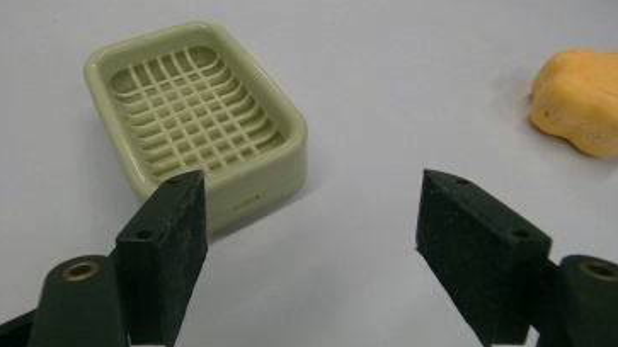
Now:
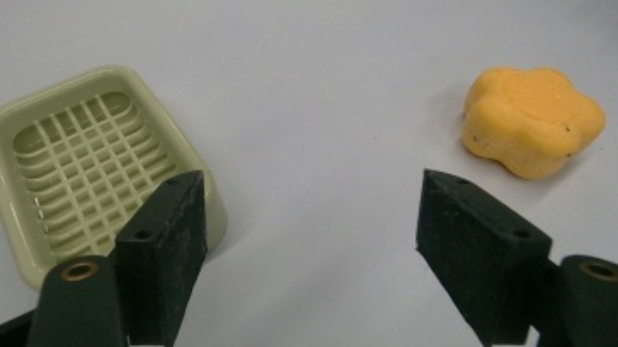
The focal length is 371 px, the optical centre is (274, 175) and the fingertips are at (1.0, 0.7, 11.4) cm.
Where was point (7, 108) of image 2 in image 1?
[108, 49]
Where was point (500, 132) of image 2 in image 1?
[575, 106]
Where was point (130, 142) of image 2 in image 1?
[217, 91]
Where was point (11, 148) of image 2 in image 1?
[110, 86]
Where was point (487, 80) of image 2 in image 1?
[562, 59]
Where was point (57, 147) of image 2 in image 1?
[148, 90]
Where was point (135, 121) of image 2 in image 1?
[221, 74]
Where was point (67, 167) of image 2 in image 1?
[159, 108]
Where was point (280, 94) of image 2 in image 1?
[350, 66]
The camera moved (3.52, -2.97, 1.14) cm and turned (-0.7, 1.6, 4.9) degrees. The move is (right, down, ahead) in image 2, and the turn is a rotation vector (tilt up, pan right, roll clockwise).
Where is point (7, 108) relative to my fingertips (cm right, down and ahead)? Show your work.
Match in image 1: (108, 49)
Lens distortion: small
With the camera's turn undone = (108, 49) rotated by (0.7, -1.6, -4.9) degrees = (84, 58)
Parallax in x = 84 - 7 = 77 px
Pixels from centre = 84 - 274 = -190 px
Depth = (focal length · move right - pixels from centre · move ahead) / parallax = (371 · 3.52 - (-190) · 1.14) / 77 = (1305.92 - (-216.6)) / 77 = 1522.52 / 77 = 19.8 cm
Right of the camera ≈ -14.4 cm
Down from the camera ≈ -3.7 cm
From the fingertips = (right, down, depth) - fingertips = (-14.4, -3.7, 19.8) - (1.0, 0.7, 11.4) = (-15.4, -4.4, 8.4) cm
Between the fingers? no
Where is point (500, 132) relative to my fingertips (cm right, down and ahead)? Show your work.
Match in image 1: (575, 106)
Lens distortion: small
With the camera's turn undone = (575, 106) rotated by (0.7, -1.6, -4.9) degrees = (552, 78)
Parallax in y = 78 - 132 = -54 px
Pixels from centre = 78 - 175 = -97 px
Depth = (focal length · move down - pixels from centre · move ahead) / parallax = (371 · (-2.97) - (-97) · 1.14) / (-54) = (-1101.87 - (-110.58)) / (-54) = -991.29 / (-54) = 18.4 cm
Right of the camera ≈ 11.4 cm
Down from the camera ≈ -2.2 cm
From the fingertips = (right, down, depth) - fingertips = (11.4, -2.2, 18.4) - (1.0, 0.7, 11.4) = (10.4, -2.9, 7.0) cm
Between the fingers? no
